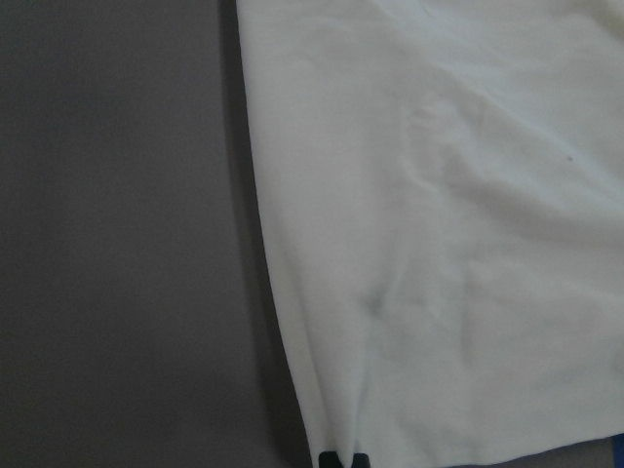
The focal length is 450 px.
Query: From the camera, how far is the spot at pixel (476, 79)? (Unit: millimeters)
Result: 198
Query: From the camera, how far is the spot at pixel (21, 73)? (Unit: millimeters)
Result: 168
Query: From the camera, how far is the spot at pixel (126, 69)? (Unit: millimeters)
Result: 176
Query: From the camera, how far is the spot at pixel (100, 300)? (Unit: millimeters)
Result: 161
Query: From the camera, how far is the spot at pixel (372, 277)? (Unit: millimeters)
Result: 172
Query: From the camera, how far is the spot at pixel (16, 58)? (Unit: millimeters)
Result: 169
